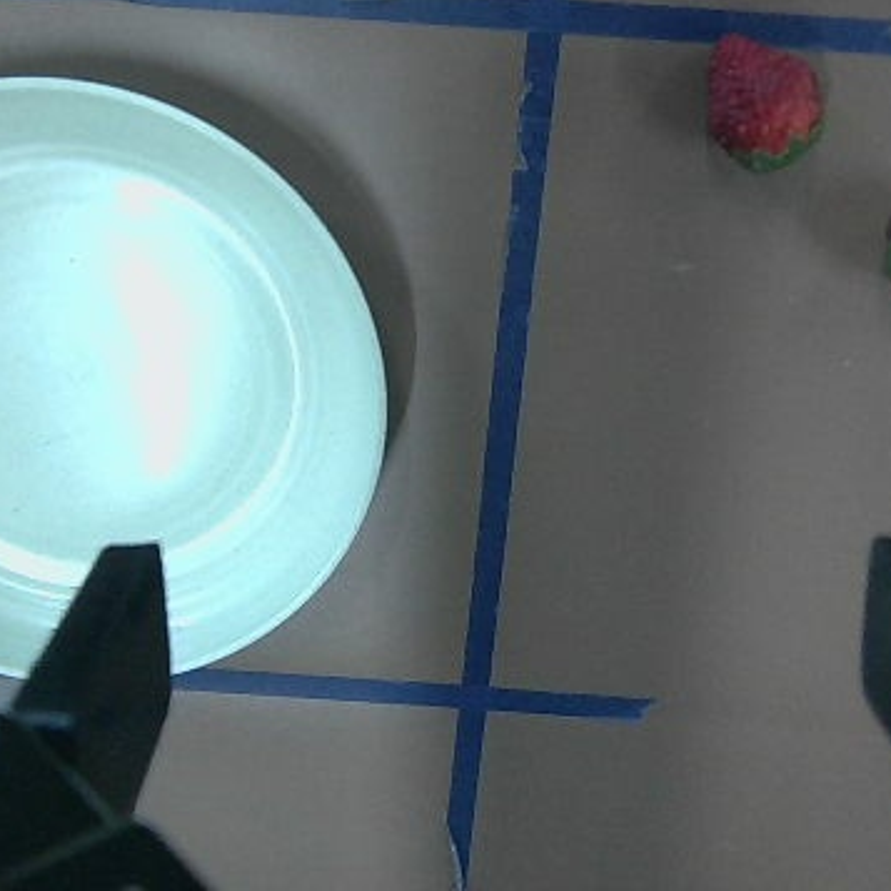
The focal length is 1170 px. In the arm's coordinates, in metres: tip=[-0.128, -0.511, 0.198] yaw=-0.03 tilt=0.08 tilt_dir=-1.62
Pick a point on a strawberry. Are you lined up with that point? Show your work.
Strawberry: at (767, 106)
Spot straight below the gripper: (481, 221)
Error right in the picture: about 0.078 m
Error up in the picture: about 0.038 m
Picture right, in the arm's axes = (cos(yaw), sin(yaw)) = (cos(-0.03), sin(-0.03)) = (1.000, -0.030)
Picture up, in the arm's axes = (-sin(yaw), cos(yaw)) = (0.030, 1.000)
Move = error right * picture right + error up * picture up = 0.078 * (1.000, -0.030) + 0.038 * (0.030, 1.000) = (0.079, 0.036) m
New position = tip + move = (-0.128, -0.511) + (0.079, 0.036) = (-0.049, -0.475) m
Length of the move = sqrt(0.079^2 + 0.036^2) = 0.087 m
Lined up (within 0.02 m)? 0.087 >= 0.02, so no
